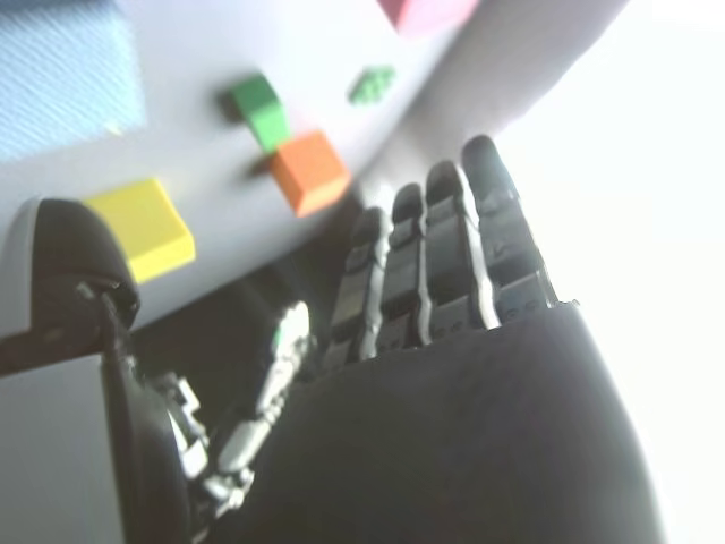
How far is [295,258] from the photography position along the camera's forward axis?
106.9cm

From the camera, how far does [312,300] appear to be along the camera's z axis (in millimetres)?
1056

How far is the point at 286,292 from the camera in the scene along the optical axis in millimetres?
1064

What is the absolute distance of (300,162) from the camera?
1.420ft
